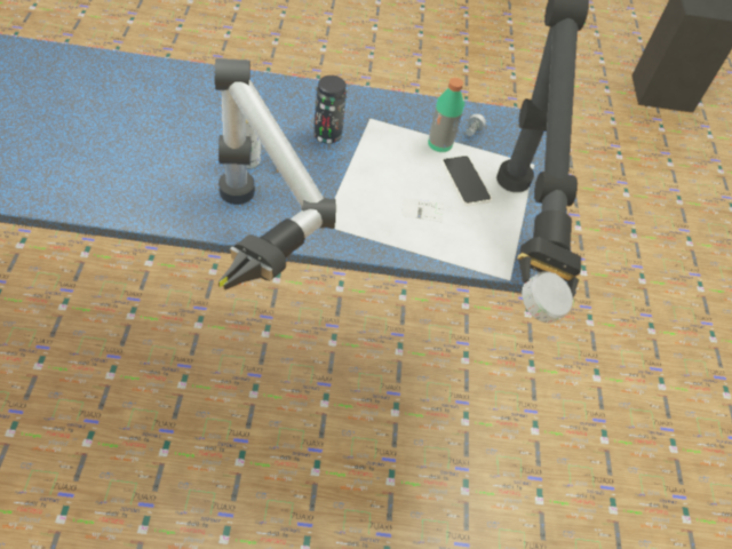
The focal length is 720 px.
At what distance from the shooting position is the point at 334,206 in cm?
127.6

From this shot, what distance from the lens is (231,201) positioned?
1.448 metres

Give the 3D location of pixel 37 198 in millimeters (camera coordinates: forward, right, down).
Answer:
(1412, -649, -150)

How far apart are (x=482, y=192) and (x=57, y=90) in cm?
97.0

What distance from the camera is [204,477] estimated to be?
200.8 centimetres

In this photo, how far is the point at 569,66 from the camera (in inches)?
51.77

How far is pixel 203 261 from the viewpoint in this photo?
8.051ft

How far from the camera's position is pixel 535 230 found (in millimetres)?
1291

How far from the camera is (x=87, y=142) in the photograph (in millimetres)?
1518

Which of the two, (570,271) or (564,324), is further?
(564,324)

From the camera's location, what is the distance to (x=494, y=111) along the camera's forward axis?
1.726 m

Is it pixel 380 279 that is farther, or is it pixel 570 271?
pixel 380 279

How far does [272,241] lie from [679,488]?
1607mm

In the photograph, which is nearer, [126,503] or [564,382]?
[126,503]

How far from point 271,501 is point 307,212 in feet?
3.436

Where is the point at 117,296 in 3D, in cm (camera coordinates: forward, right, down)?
(233.1, -81.0, 7.2)

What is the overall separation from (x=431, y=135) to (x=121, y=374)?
1217 mm
